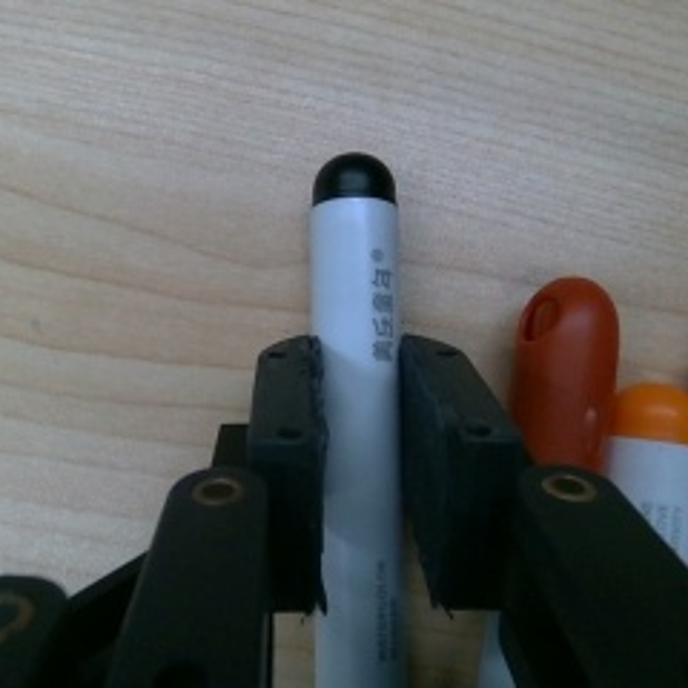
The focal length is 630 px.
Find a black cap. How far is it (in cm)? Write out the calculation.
Position in the image: (354, 179)
Opposite edges: (316, 177), (391, 177)
Span in the image = 391 − 316 = 75 px
Actual span ≈ 1.1 cm
Depth = focal length × actual span / span in the image = 630 × 1.1 / 75 = 9.2 cm
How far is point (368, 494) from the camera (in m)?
0.09
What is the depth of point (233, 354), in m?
0.11
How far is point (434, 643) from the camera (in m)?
0.10
